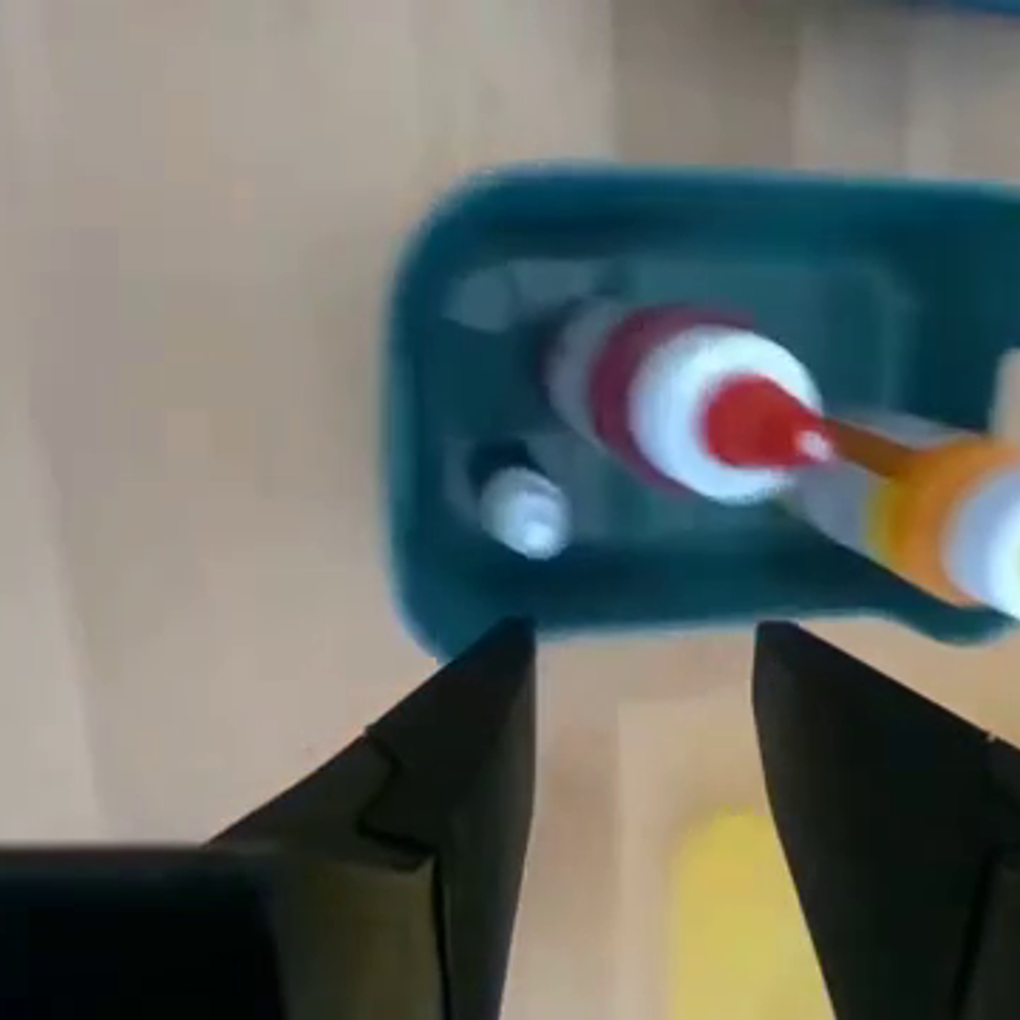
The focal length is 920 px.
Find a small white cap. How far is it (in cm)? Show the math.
Location: (519, 511)
Edges: (509, 548), (544, 477)
Size in pixels = sqrt((544 - 509)**2 + (548 - 477)**2) = 79 px
True size ~ 1.8 cm
Depth = focal length * true size / size in pixels = 920 * 1.8 / 79 = 21.0 cm
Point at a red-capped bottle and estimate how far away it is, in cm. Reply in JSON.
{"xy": [692, 406], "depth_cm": 14.6}
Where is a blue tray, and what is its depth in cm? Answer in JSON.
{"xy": [437, 426], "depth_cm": 23.3}
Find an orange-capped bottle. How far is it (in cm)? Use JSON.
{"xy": [998, 531], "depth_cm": 16.8}
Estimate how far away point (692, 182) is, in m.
0.18
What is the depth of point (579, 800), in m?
0.27
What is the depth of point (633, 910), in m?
0.29
